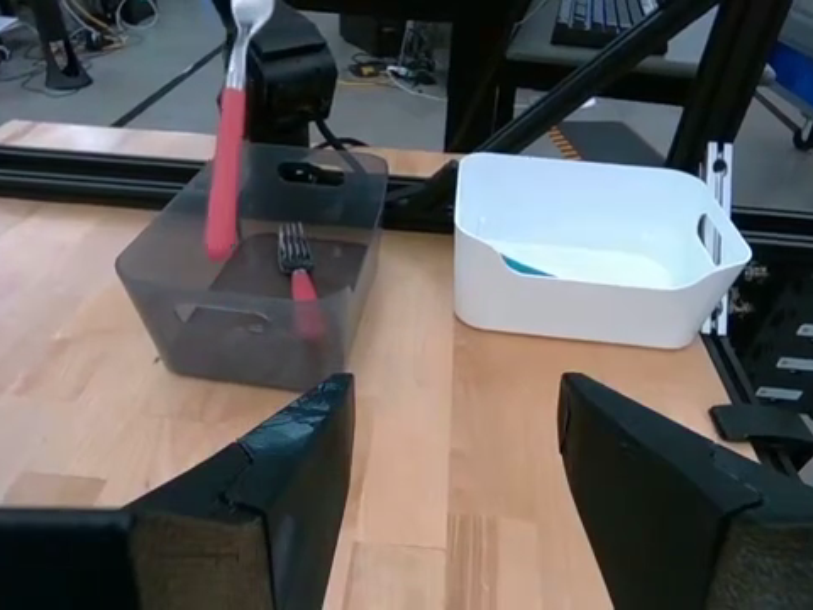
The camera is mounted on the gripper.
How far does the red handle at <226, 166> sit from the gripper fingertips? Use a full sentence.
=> Measured at the fingertips, my distance to the red handle at <226, 166> is 27.3 centimeters.
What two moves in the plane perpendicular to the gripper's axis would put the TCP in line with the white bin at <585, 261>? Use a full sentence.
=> In the gripper's own frame, pointing the fingers straight at the white bin at <585, 261> calls for a shift of 14.7 centimeters to the right and 6.7 centimeters down.
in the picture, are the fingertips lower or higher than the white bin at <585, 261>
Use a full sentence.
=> The fingertips are lower in the picture.
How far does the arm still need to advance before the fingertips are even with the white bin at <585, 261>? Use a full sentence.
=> The approach-axis offset between the TCP and the white bin at <585, 261> is 36.5 centimeters.
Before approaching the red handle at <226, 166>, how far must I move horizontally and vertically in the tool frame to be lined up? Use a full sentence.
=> To center the red handle at <226, 166> on the tool axis, the gripper moves 11.8 centimeters to the left and 2.4 centimeters up.
